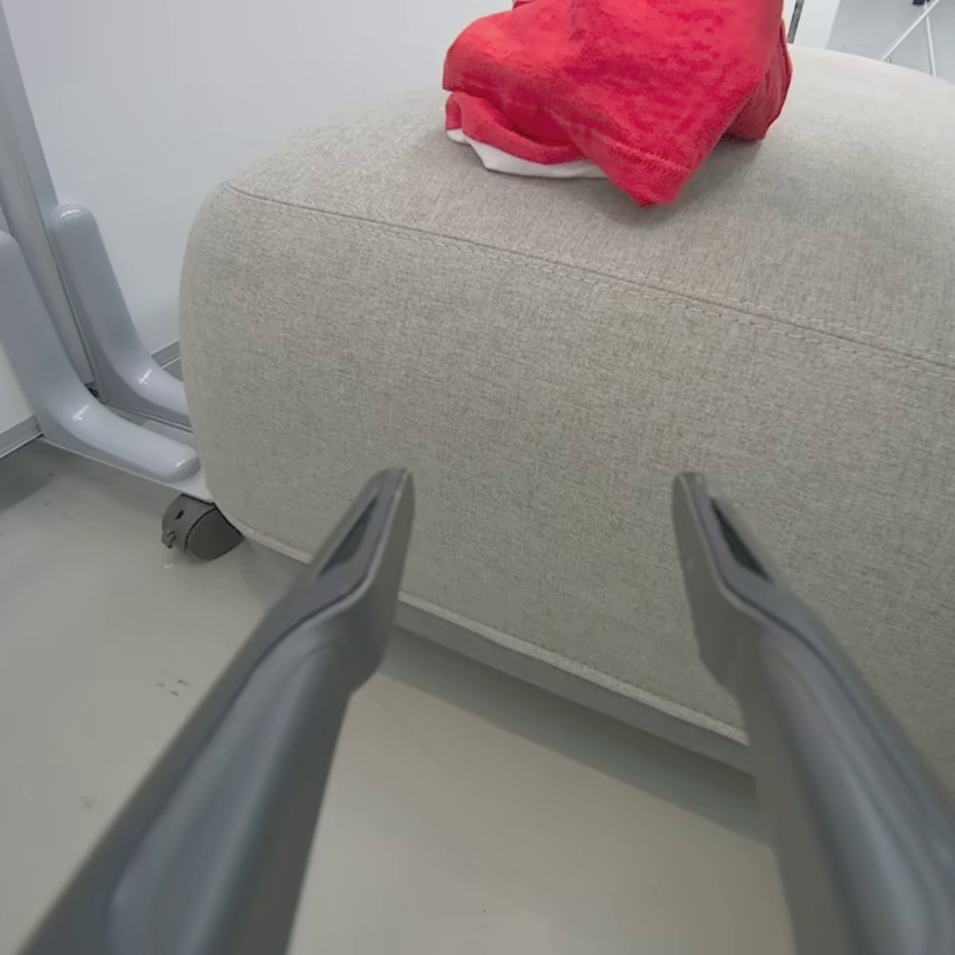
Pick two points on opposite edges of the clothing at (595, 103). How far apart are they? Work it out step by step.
Real size ≈ 15.6 cm
Opposite edges: (446, 103), (783, 103)
Size in the image = 783 − 446 = 337 px
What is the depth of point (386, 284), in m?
0.287
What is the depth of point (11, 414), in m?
0.510
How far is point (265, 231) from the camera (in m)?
0.310
